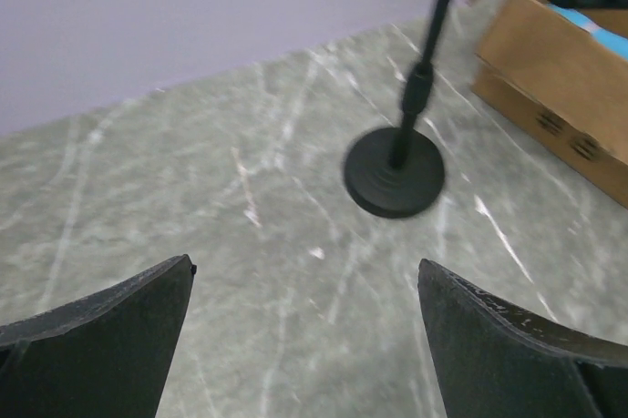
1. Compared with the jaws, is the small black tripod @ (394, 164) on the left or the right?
Right!
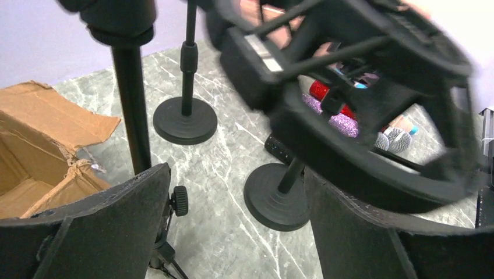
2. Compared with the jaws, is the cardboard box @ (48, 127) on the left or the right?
Left!
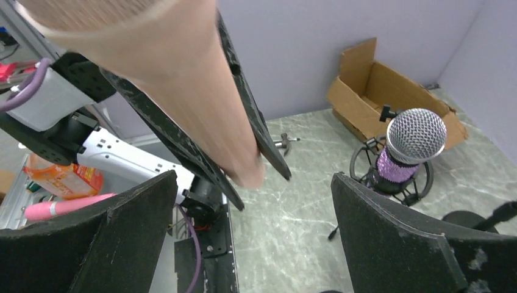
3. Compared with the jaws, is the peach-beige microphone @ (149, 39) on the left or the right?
Left!
